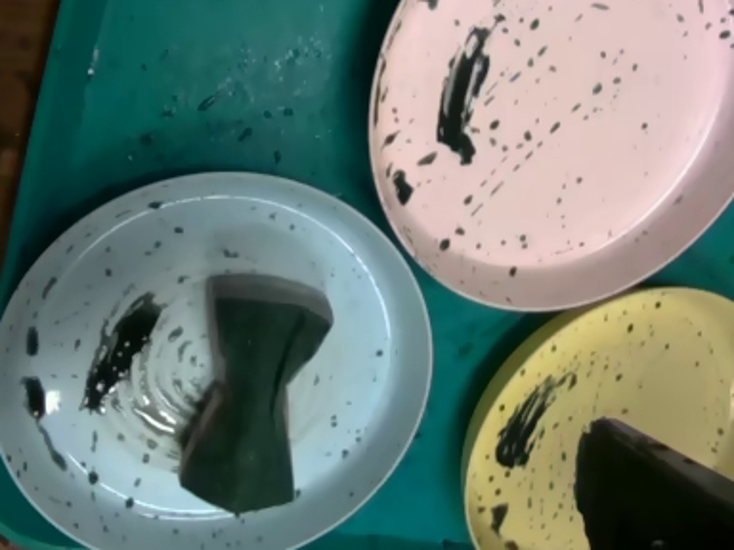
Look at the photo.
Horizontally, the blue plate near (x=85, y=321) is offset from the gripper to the left.
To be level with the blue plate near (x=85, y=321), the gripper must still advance fifteen centimetres.
